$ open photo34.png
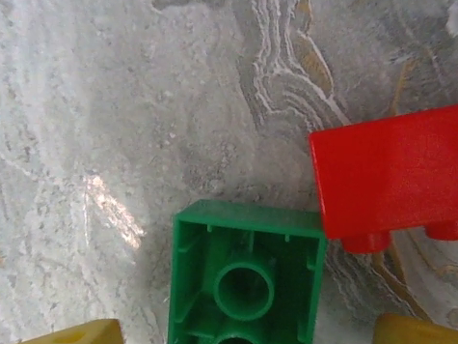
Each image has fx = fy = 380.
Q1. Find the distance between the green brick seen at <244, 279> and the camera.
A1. Maybe 9.1 centimetres.

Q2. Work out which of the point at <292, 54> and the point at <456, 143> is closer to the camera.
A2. The point at <456, 143> is nearer.

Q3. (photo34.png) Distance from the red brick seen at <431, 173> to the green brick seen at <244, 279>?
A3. roughly 5.0 centimetres

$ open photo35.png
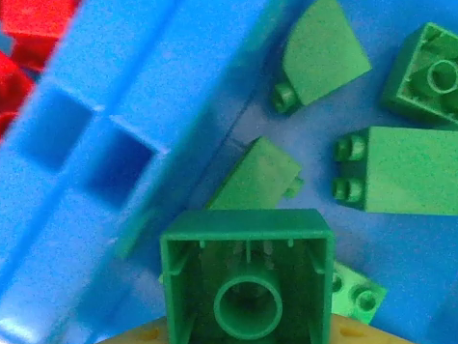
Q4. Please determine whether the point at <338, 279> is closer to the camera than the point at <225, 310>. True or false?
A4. False.

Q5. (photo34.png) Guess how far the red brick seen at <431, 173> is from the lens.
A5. Roughly 6.1 centimetres from the viewpoint.

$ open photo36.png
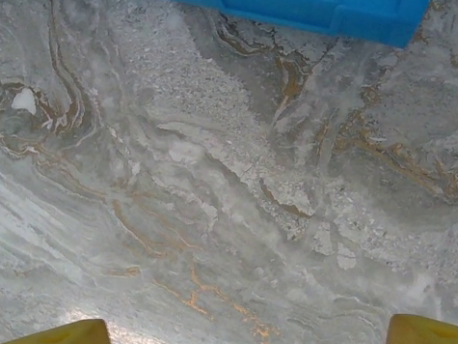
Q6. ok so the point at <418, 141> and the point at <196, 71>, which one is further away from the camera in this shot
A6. The point at <196, 71> is the farther one.

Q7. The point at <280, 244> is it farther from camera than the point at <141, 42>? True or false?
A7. False.

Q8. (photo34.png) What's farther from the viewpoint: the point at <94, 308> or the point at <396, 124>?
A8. It's the point at <94, 308>.

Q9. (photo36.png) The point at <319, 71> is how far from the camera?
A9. 24.4 centimetres from the camera.

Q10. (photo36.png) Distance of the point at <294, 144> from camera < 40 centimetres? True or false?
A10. True.

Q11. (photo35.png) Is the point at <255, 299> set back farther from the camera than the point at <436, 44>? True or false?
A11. False.

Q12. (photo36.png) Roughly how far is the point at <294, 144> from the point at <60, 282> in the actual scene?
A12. I'd say 19.1 centimetres.

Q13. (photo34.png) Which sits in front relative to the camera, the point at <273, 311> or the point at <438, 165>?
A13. The point at <438, 165> is closer.

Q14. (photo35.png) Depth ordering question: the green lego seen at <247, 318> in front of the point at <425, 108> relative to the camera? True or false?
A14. True.

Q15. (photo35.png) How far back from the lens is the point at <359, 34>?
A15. It's about 16.5 centimetres away.

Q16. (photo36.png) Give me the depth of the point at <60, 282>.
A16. I'd say 26.9 centimetres.

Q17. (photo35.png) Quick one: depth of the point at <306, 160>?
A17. 16.6 centimetres from the camera.

